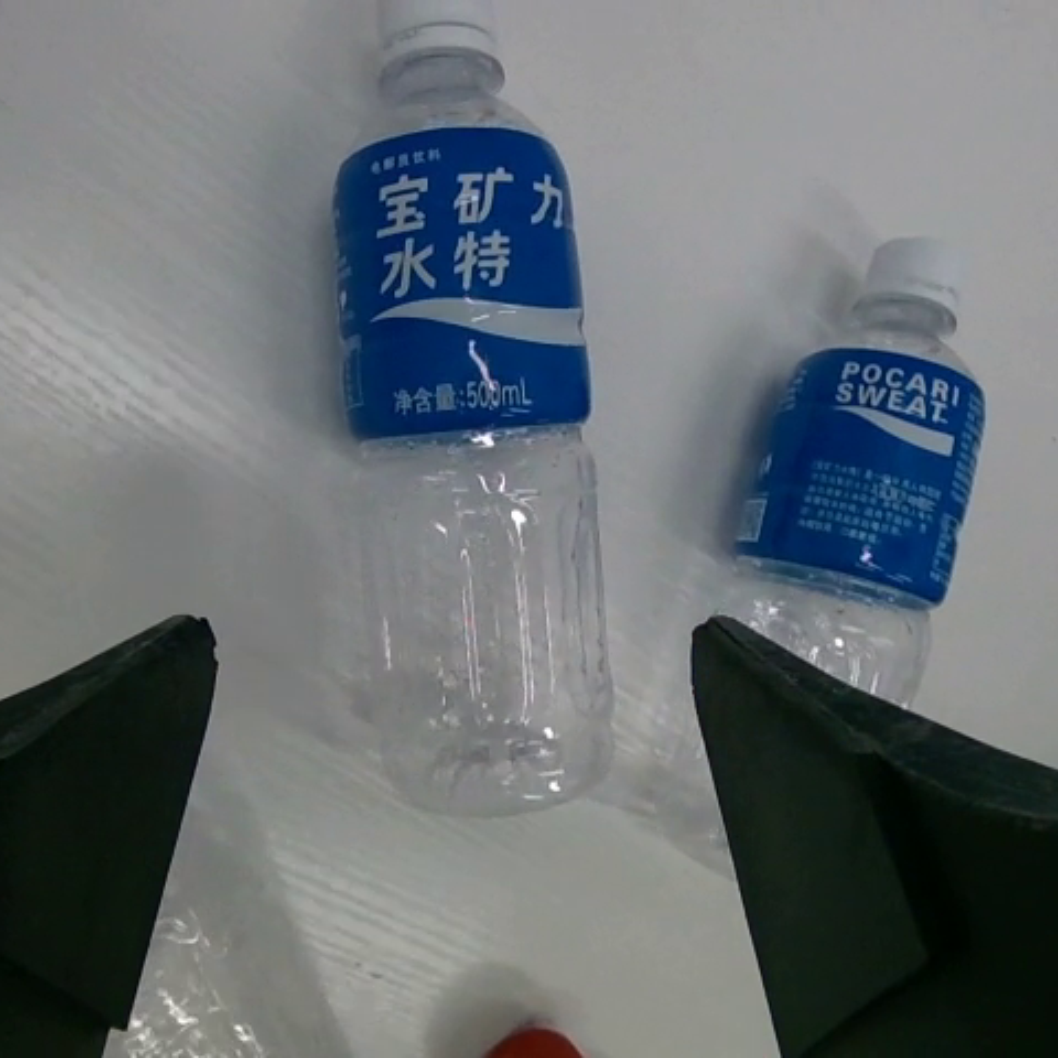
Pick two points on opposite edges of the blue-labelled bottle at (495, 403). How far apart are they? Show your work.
Physical size ≈ 5.9 cm
Endpoints: (350, 413), (589, 397)
Size in pixels = √((589 - 350)² + (413 - 397)²) = 240 px
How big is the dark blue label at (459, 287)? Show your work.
Physical size ≈ 6.9 cm
Endpoints: (447, 128), (470, 429)
Size in pixels = √((470 - 447)² + (429 - 128)²) = 302 px
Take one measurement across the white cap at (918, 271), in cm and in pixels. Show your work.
Physical size ≈ 2.8 cm
Endpoints: (871, 262), (962, 280)
Size in pixels = √((962 - 871)² + (280 - 262)²) = 93 px
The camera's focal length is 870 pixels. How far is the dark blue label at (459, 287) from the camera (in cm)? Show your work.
Depth = focal length · physical size / size in pixels = 870 · 6.9 / 302 = 19.9 cm
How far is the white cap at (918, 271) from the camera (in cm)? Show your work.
Depth = focal length · physical size / size in pixels = 870 · 2.8 / 93 = 26.2 cm
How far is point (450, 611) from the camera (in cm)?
26.4
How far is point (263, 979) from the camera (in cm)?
24.9
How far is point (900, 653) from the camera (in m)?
0.323
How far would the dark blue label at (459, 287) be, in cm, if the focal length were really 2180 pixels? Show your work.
Depth = focal length · physical size / size in pixels = 2180 · 6.9 / 302 = 49.8 cm
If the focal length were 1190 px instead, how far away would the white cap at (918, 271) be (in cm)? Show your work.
Depth = focal length · physical size / size in pixels = 1190 · 2.8 / 93 = 35.8 cm
